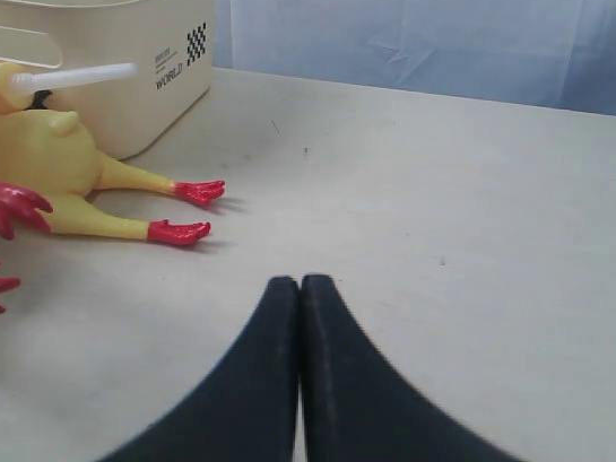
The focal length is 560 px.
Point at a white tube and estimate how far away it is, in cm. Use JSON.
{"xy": [26, 83], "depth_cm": 42.4}
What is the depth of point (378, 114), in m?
0.611
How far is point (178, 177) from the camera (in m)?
0.482
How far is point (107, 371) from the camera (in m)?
0.315
